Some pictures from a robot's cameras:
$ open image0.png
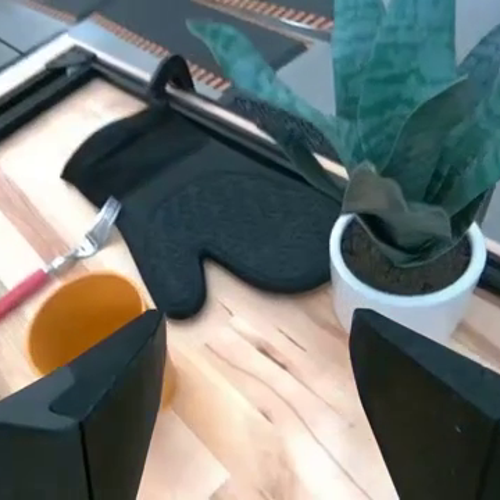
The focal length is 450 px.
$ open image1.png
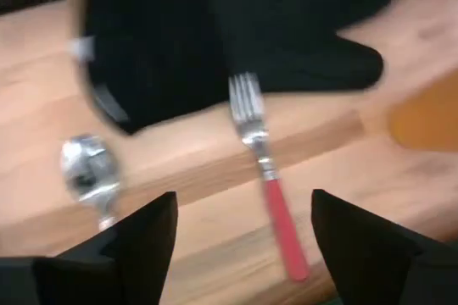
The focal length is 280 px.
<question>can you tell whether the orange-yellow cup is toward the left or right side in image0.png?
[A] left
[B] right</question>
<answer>A</answer>
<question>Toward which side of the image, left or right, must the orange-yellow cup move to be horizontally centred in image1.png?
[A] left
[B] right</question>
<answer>A</answer>
